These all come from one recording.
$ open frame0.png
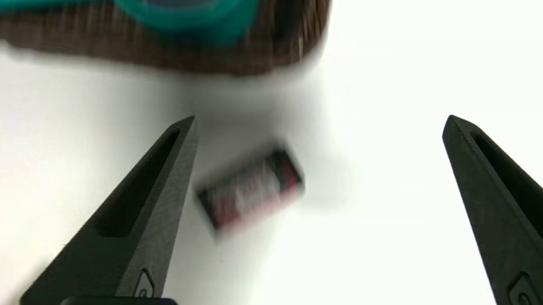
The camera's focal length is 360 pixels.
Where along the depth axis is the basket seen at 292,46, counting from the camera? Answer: ~25.1 centimeters
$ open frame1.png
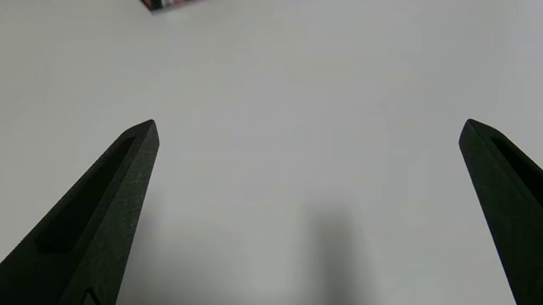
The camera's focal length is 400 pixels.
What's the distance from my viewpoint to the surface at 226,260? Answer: ~19.7 centimeters
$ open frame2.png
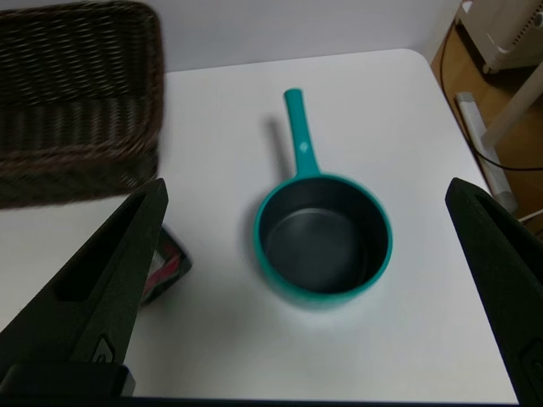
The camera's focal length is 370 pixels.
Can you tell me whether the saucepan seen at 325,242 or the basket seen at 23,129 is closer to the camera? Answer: the saucepan
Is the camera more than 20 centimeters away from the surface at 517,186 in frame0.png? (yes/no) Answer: no
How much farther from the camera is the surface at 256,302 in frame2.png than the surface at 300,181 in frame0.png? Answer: 5.8 centimeters
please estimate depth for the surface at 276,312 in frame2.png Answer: ~33.6 centimeters
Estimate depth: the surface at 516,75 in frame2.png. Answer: ~146.2 centimeters
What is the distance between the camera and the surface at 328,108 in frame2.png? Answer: ~45.1 centimeters
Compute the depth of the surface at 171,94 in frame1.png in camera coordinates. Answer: ~26.1 centimeters
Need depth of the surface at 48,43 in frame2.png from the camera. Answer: ~38.8 centimeters
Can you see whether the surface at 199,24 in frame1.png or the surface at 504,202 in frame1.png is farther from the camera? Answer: the surface at 199,24 in frame1.png
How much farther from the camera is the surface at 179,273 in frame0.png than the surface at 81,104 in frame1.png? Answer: 6.1 centimeters
